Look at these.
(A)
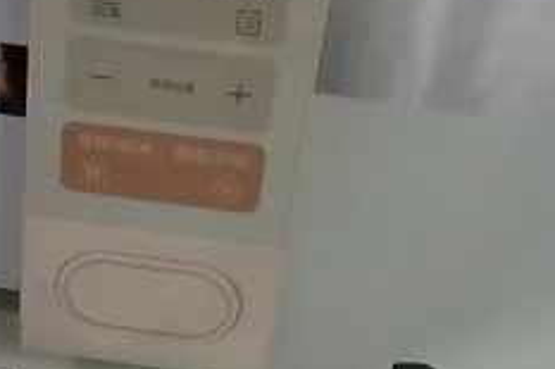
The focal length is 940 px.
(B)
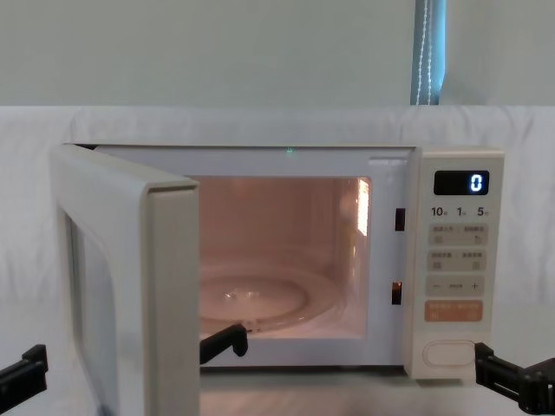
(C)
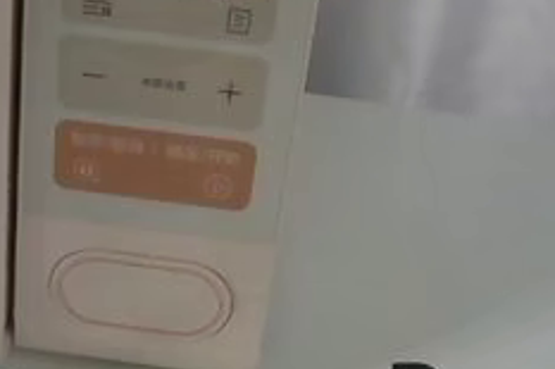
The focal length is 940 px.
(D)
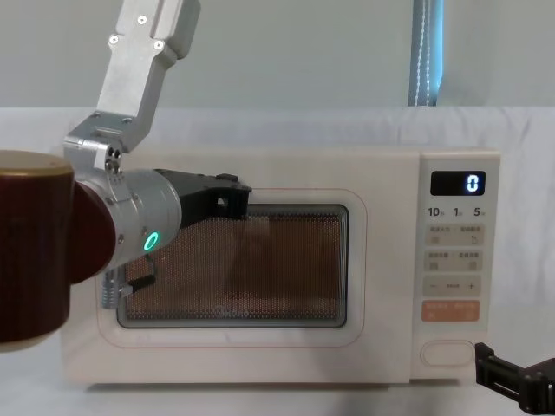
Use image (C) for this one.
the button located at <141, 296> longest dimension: 5.8 centimetres
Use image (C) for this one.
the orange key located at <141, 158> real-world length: 5.9 centimetres
